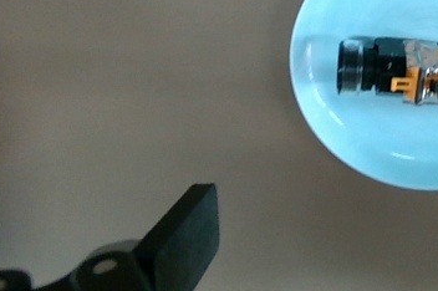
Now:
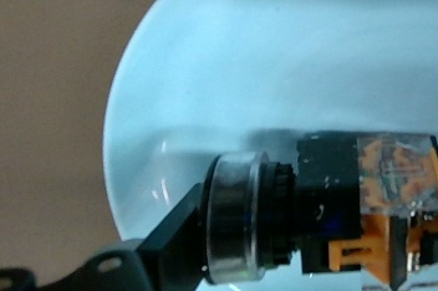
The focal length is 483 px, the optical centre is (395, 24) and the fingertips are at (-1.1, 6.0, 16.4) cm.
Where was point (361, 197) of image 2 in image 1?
[407, 61]
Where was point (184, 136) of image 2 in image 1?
[321, 38]
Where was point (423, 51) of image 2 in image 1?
[435, 1]
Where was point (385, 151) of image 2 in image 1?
[416, 46]
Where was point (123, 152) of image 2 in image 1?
[297, 45]
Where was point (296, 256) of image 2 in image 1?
[373, 87]
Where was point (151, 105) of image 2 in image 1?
[309, 23]
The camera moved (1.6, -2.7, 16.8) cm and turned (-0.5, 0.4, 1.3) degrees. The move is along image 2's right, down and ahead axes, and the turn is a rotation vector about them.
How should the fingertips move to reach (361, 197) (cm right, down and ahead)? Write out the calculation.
Same point in image 1: (407, 61)
Lens distortion: small
Without the rotation = (407, 61) rotated by (0.5, -0.4, -1.3) degrees = (404, 57)
Shift in y = 57 - 197 = -140 px
Pixels from centre = 57 - 24 = 33 px
Depth = (focal length × move down - pixels from centre × move ahead) / shift = (483 × (-2.7) - 33 × 16.8) / (-140) = (-1304.1 - 554.4) / (-140) = -1858.5 / (-140) = 13.3 cm
Right of the camera = (x - centre x) × depth / focal length = (361 - 395) × 13.3 / 483 = -0.9 cm
Down from the camera = (y - centre y) × depth / focal length = (197 - 24) × 13.3 / 483 = 4.8 cm
Offset = (right, down, depth) - fingertips = (-0.9, 4.8, 13.3) - (-1.1, 6.0, 16.4) = (0.2, -1.2, -3.1) cm
Between the fingers? maybe
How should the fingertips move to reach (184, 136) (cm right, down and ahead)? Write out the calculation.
Same point in image 1: (321, 38)
Lens distortion: small
Without the rotation = (321, 38) rotated by (0.5, -0.4, -1.3) degrees = (318, 36)
Shift in x = 318 - 184 = 134 px
Pixels from centre = 318 - 395 = -77 px
Depth = (focal length × move right - pixels from centre × move ahead) / shift = (483 × 1.6 - (-77) × 16.8) / 134 = (772.8 - (-1293.6)) / 134 = 2066.4 / 134 = 15.4 cm
Right of the camera = (x - centre x) × depth / focal length = (184 - 395) × 15.4 / 483 = -6.7 cm
Down from the camera = (y - centre y) × depth / focal length = (136 - 24) × 15.4 / 483 = 3.6 cm
Offset = (right, down, depth) - fingertips = (-6.7, 3.6, 15.4) - (-1.1, 6.0, 16.4) = (-5.6, -2.4, -1.0) cm
Between the fingers? no
